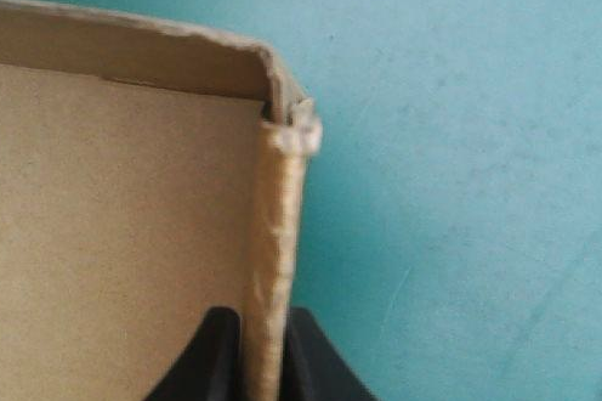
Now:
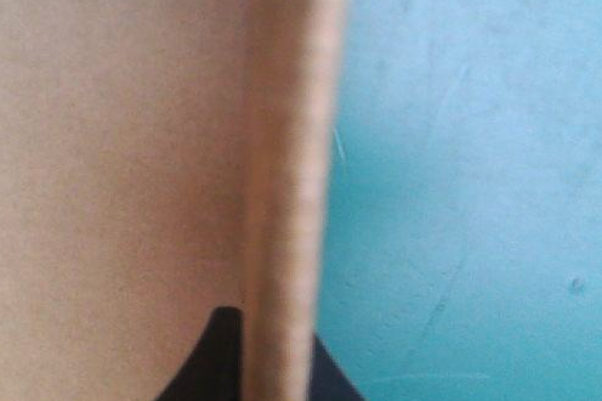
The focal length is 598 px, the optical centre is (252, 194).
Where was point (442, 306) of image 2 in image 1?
out of view
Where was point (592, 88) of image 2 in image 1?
[505, 291]
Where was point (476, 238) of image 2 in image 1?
out of view
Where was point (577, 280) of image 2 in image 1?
out of view
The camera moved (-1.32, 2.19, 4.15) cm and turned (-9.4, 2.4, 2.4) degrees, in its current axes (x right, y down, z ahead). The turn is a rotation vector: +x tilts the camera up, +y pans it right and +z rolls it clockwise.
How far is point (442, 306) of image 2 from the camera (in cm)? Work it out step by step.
Match in image 1: out of view, so can't triangulate
Estimated depth ≈ 16.9 cm
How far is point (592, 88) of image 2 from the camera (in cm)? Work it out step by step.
Match in image 1: (505, 291)
Lens distortion: small
Corrected for the turn = (505, 291) rotated by (9.4, -2.4, -2.4) degrees = (475, 181)
Disparity in x = 475 - 592 = -117 px
Pixels from centre = 475 - 252 = 223 px
Depth = (focal length · move right - pixels from centre · move ahead) / disparity = (598 · (-1.32) - 223 · 4.15) / (-117) = (-789.36 - 925.45) / (-117) = -1714.81 / (-117) = 14.7 cm
